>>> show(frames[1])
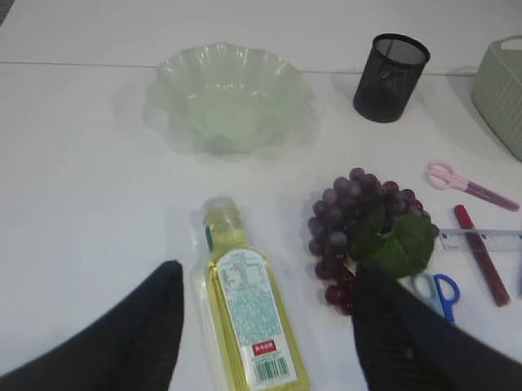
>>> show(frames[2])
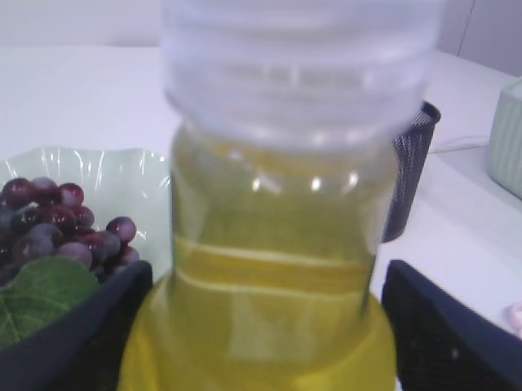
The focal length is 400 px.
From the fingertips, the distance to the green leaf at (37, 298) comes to 12.0 cm.
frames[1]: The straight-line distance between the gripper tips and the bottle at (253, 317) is 22.7 cm.
